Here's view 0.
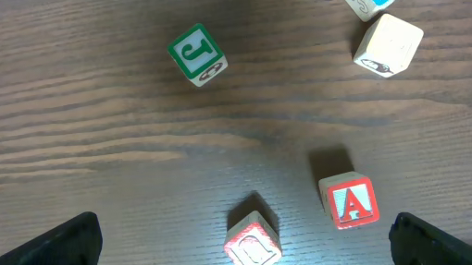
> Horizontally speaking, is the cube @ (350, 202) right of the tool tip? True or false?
True
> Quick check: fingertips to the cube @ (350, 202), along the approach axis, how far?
Around 8.5 cm
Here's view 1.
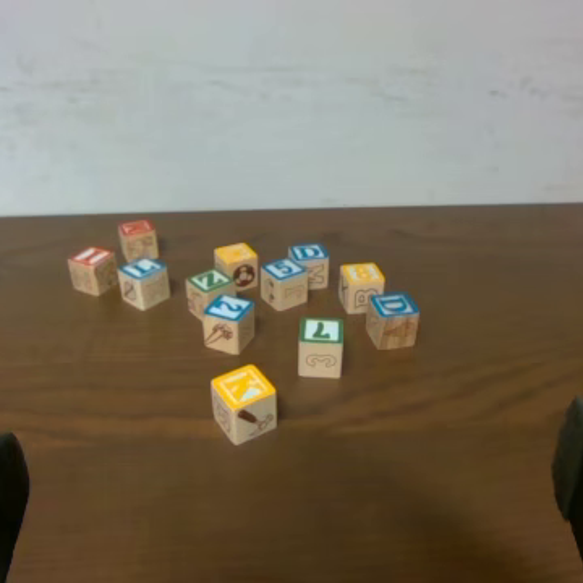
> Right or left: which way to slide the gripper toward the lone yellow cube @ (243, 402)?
Left
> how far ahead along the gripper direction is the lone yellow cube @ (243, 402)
Around 17.7 cm
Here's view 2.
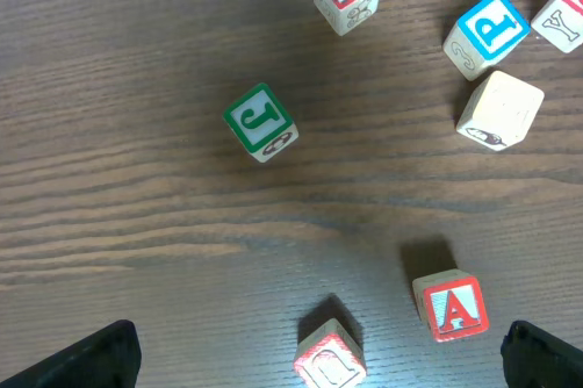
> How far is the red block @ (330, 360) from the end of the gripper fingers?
Around 11.5 cm
